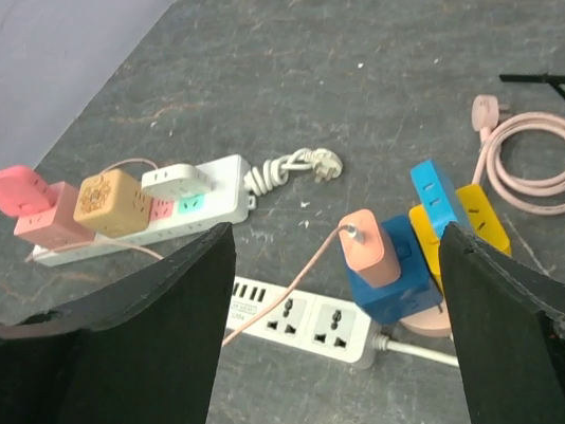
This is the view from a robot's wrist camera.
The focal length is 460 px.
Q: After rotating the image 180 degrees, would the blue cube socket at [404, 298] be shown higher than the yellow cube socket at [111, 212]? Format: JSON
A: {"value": "yes"}
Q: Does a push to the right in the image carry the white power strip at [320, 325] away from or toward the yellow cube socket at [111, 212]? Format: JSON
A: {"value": "away from"}
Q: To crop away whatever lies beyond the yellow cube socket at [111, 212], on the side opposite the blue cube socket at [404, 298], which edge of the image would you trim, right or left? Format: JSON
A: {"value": "left"}
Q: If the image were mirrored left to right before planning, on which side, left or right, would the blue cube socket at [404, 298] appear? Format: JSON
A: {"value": "left"}
